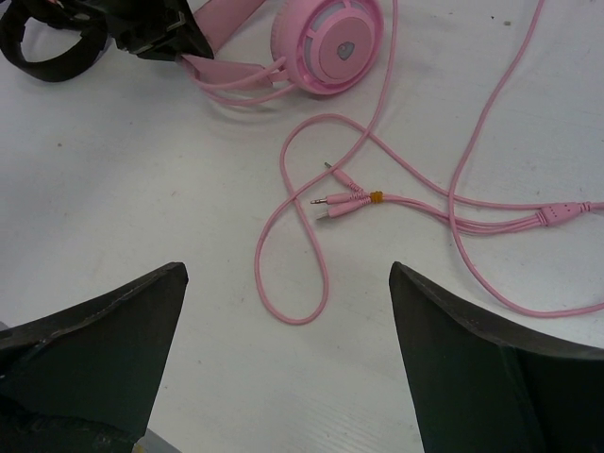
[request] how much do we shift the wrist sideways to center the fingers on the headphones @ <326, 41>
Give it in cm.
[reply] Right by 2.5 centimeters.
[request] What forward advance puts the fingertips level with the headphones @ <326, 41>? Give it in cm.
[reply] Approximately 24.2 centimeters.
